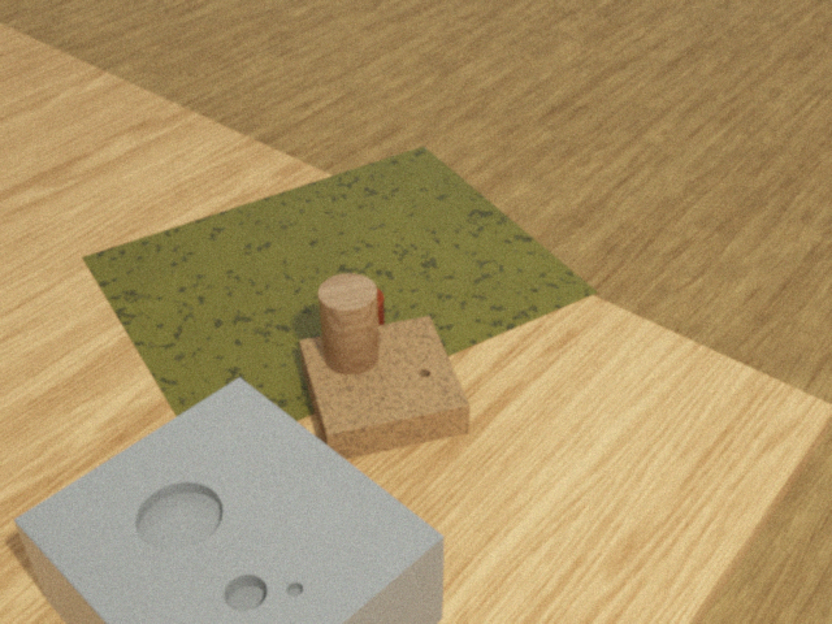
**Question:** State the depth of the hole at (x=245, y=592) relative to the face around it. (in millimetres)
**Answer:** 9 mm

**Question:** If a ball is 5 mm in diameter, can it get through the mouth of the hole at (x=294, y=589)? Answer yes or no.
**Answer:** yes

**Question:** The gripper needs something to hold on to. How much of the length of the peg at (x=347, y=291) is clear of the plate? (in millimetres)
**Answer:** 50 mm

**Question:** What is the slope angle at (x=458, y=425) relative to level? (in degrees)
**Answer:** 90 deg

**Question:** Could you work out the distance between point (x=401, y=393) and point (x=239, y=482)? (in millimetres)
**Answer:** 133 mm

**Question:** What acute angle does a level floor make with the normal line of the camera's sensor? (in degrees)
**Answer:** 40 deg

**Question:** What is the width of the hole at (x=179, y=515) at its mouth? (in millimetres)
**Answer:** 40 mm

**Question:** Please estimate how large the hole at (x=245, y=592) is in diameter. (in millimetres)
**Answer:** 18 mm

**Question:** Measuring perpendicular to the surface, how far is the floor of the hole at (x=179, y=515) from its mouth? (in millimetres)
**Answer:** 8 mm

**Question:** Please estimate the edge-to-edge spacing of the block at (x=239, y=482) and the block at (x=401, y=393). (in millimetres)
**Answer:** 28 mm

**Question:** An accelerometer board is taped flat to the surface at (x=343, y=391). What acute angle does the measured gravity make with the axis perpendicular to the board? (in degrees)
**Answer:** 0 deg

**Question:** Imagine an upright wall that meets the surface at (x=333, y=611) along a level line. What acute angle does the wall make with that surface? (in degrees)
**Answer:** 90 deg

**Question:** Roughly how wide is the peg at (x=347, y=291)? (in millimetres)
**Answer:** 33 mm

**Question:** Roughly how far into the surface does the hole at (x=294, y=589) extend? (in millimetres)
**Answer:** 4 mm

